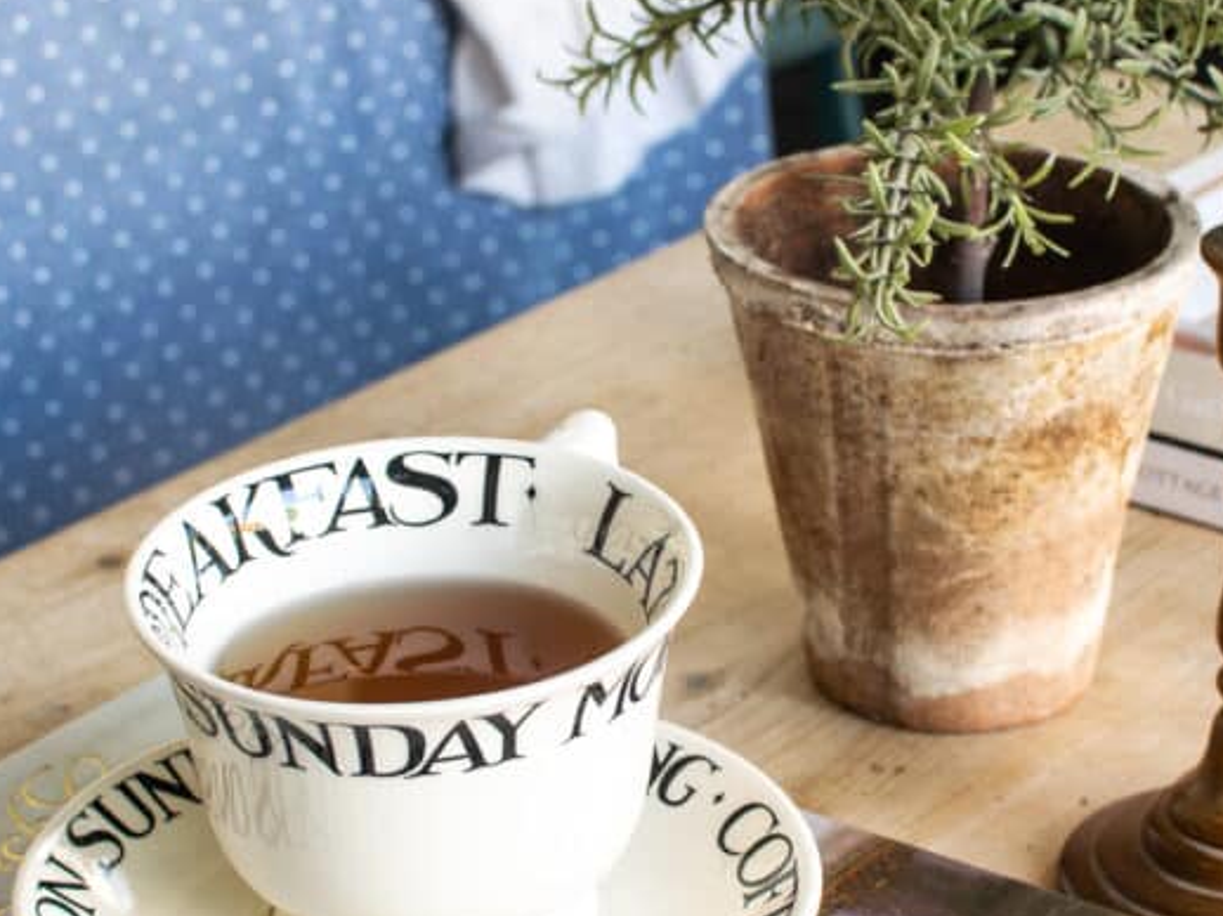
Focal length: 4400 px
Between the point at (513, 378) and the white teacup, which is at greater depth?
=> The point at (513, 378)
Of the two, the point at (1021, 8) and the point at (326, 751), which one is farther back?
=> The point at (1021, 8)
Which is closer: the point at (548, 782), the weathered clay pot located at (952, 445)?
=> The point at (548, 782)
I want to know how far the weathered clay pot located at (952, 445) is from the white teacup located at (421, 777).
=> 217 millimeters
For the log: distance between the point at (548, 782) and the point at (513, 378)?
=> 449 millimeters
